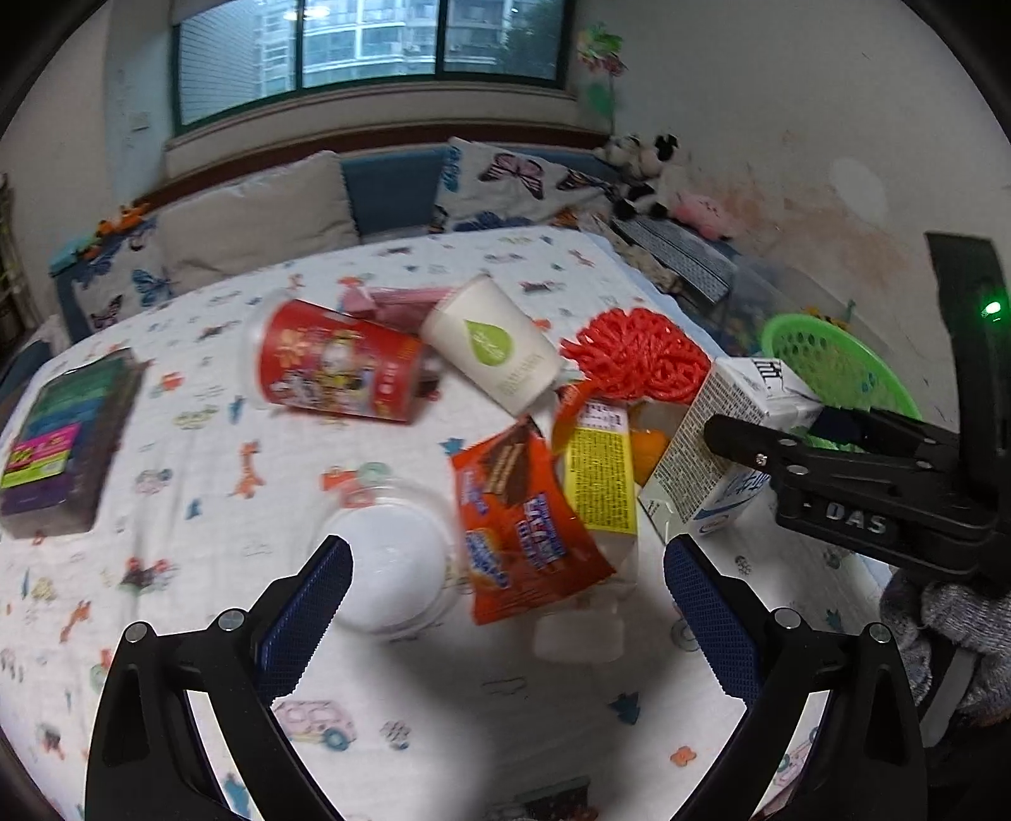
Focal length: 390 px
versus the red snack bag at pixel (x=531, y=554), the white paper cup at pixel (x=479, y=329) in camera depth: farther
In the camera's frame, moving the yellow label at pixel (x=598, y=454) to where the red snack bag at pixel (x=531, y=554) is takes 3.6 cm to the left, 3.8 cm down and 3.8 cm back.
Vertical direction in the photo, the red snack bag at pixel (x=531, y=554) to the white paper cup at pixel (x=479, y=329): up.
